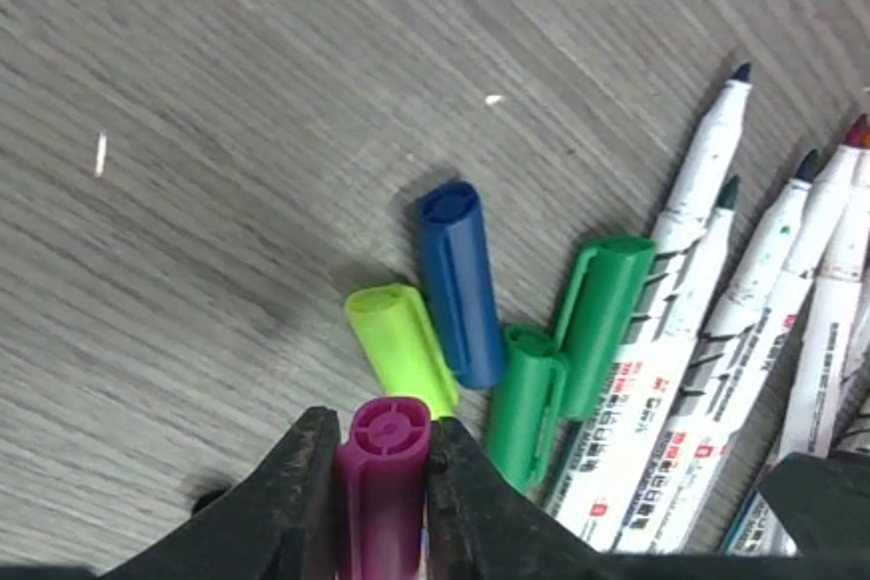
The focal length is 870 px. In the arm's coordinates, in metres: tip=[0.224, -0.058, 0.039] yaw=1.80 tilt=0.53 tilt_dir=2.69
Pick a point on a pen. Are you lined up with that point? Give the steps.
Pen: pixel (735, 317)
Going straight down, the gripper lands at: (330, 359)
Offset right in the picture ~ 0.093 m
Offset up in the picture ~ -0.002 m
Picture right, in the arm's axes = (cos(yaw), sin(yaw)) = (cos(1.80), sin(1.80)) = (-0.227, 0.974)
Picture up, in the arm's axes = (-sin(yaw), cos(yaw)) = (-0.974, -0.227)
Move = offset right * picture right + offset up * picture up = 0.093 * (-0.227, 0.974) + (-0.002) * (-0.974, -0.227) = (-0.019, 0.091) m
Target = tip + move = (0.224, -0.058) + (-0.019, 0.091) = (0.205, 0.033) m
Distance to move = sqrt((-0.019)**2 + 0.091**2) = 0.093 m
Lined up (within 0.02 m)? 0.093 >= 0.02, so no
